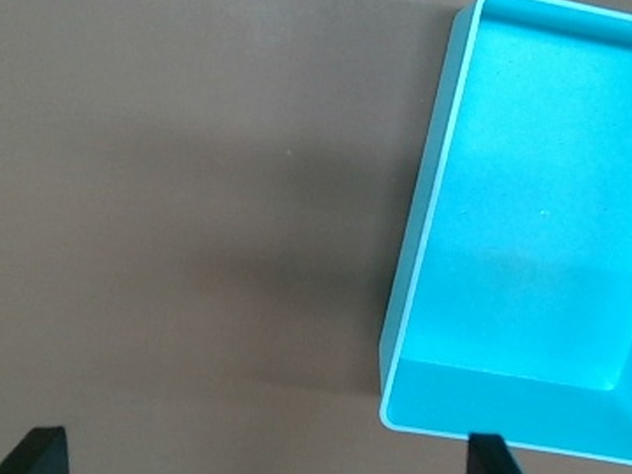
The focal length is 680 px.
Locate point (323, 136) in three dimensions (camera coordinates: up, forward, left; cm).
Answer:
(8.2, 54.6, -0.6)

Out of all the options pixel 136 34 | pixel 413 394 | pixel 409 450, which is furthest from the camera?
pixel 409 450

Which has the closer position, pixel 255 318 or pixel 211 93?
pixel 211 93

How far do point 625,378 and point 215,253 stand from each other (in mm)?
378

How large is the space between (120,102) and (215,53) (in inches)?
3.36

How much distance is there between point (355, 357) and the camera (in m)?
0.605

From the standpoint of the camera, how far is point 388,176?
558 mm

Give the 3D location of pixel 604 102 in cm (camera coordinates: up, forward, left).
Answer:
(10.9, 54.1, -23.3)

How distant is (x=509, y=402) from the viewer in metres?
0.569

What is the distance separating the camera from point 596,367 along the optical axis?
2.008 ft

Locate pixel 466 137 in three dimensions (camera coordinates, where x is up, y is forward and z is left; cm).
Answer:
(8.1, 54.8, -12.2)

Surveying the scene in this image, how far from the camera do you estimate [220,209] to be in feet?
1.847

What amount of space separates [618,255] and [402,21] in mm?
272

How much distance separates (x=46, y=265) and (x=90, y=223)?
2.15 inches

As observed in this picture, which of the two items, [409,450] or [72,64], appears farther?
[409,450]

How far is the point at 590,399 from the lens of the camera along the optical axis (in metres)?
0.602

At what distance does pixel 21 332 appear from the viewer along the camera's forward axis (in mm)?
592

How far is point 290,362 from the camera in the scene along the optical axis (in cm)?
60.6

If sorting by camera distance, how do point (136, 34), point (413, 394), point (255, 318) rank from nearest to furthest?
point (136, 34), point (413, 394), point (255, 318)

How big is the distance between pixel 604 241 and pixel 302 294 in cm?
26.1

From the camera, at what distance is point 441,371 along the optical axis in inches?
23.62

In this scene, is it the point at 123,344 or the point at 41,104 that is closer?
the point at 41,104

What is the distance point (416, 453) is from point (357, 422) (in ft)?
0.214
